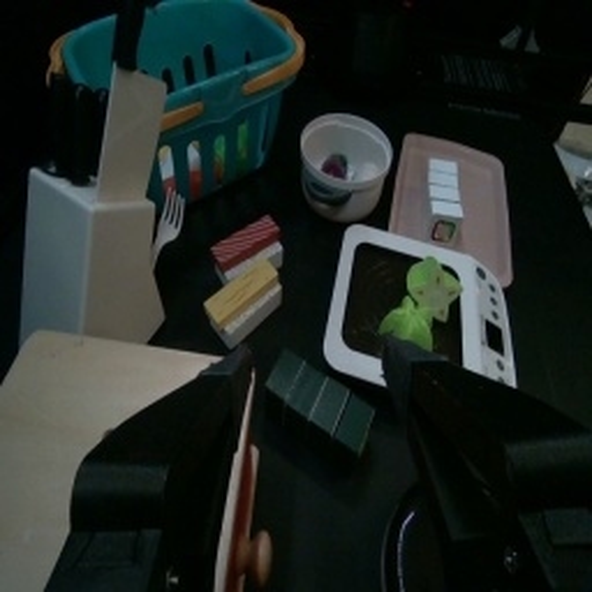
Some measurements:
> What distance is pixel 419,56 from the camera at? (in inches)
26.8 in
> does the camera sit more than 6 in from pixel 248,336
yes
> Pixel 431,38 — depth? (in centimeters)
67.0 cm
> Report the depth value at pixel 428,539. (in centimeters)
28.6 cm
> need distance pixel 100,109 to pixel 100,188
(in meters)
0.043 m
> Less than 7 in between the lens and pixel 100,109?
no
